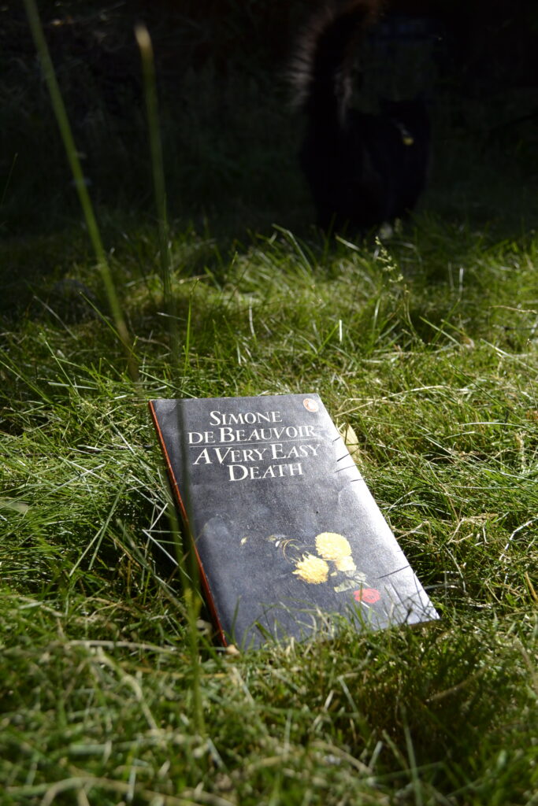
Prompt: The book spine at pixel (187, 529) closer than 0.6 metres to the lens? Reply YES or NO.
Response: YES

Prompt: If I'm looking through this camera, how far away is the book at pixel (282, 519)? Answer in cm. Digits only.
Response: 51.9

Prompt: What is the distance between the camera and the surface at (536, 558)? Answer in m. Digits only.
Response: 0.517

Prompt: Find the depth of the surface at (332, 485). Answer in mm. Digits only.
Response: 547

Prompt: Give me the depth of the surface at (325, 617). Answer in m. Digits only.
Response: 0.464

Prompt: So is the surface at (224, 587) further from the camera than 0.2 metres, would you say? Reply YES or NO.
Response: YES

